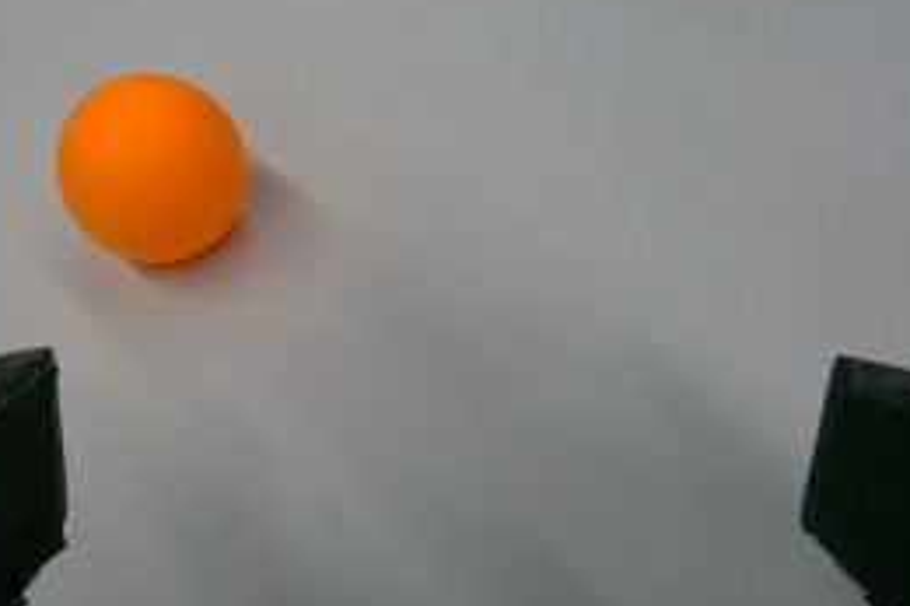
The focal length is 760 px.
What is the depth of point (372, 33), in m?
0.217
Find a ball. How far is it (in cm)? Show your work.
Pixel: (152, 166)
Opposite edges: (57, 169), (246, 169)
Size in the image = 246 - 57 = 189 px
Actual size ≈ 3.8 cm
Depth = focal length * actual size / size in the image = 760 * 3.8 / 189 = 15.3 cm
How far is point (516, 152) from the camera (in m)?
0.184
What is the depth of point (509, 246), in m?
0.168
